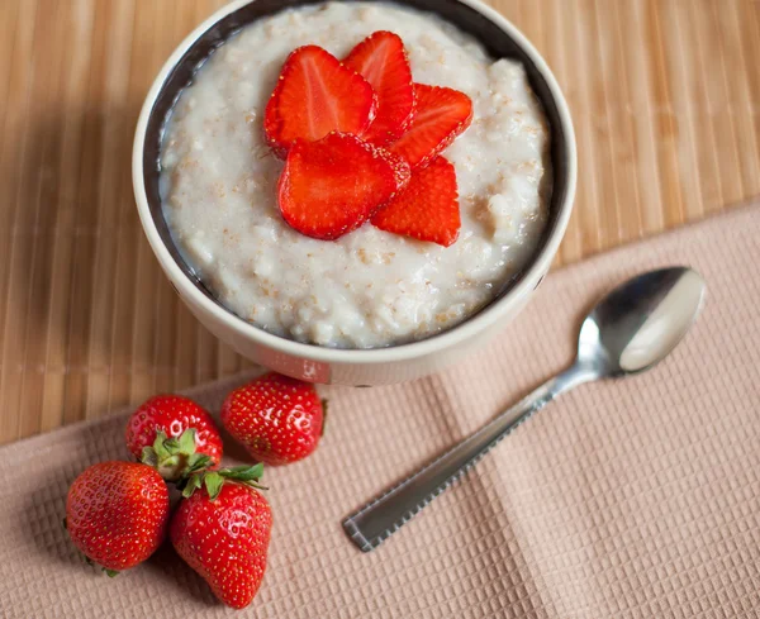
the red fruit pile @ (x=209, y=490) breadth: 0.079 meters
length estimate for the spoon handle @ (x=450, y=466): 0.085 meters
the metal spoon maximum length: 0.135 meters
the red strawberry @ (x=224, y=532) measured width: 0.038 meters
